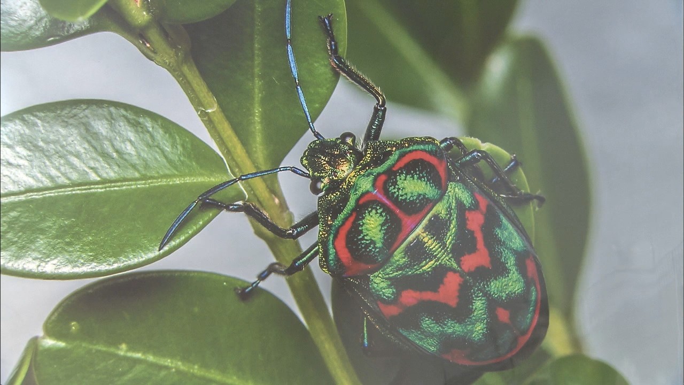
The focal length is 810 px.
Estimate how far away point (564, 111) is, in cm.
5.2
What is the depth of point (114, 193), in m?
0.035
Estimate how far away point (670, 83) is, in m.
0.055
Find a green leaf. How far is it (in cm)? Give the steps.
Pixel: (541, 150)
Edges: (508, 41), (568, 314)
Size in pixels = √((568 − 508)² + (314 − 41)²) = 280 px
True size ≈ 1.8 cm
Distance from the camera = focal length × true size ÷ size in pixels = 810 × 1.8 ÷ 280 = 5.2 cm
